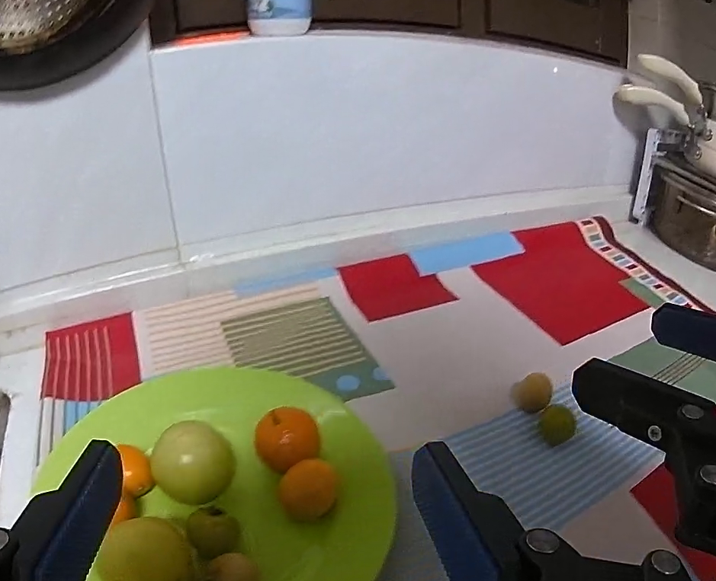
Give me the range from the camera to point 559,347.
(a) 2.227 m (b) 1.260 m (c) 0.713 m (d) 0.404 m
d
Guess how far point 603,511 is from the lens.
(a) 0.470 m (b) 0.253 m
b
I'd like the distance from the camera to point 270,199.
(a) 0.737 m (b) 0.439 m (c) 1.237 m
b
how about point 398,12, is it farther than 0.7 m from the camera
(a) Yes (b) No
b
